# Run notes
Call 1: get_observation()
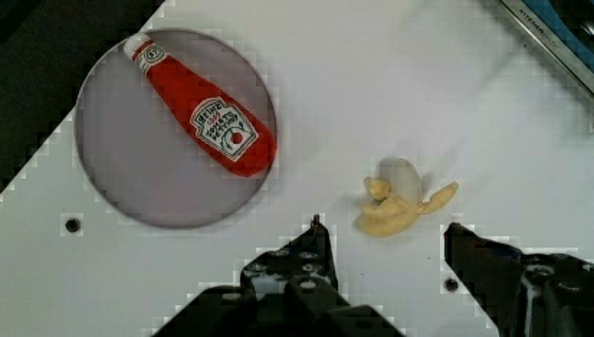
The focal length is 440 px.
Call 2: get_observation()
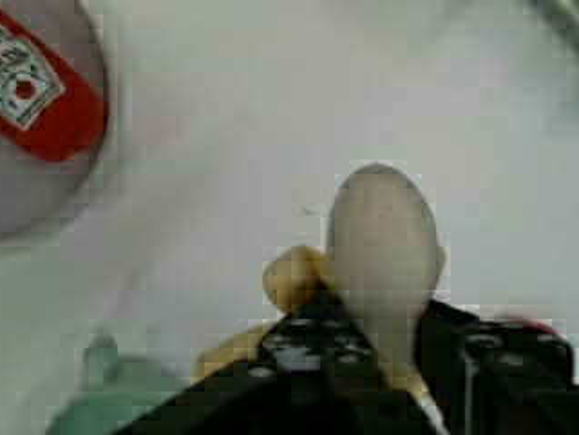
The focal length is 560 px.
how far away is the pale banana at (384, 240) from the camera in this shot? The pale banana at (384, 240) appears at a camera distance of 169 mm.
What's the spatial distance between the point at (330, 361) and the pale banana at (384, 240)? The direct distance between the point at (330, 361) and the pale banana at (384, 240) works out to 65 mm.
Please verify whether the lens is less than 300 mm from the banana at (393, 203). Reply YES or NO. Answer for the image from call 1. NO
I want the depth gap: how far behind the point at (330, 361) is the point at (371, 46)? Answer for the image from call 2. The point at (371, 46) sits deeper in the scene than the point at (330, 361), by 311 mm.
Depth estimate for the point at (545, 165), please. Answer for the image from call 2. The depth at the point at (545, 165) is 430 mm.
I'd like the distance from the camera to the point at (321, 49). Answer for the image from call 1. From where the picture was taken, the point at (321, 49) is about 550 mm away.
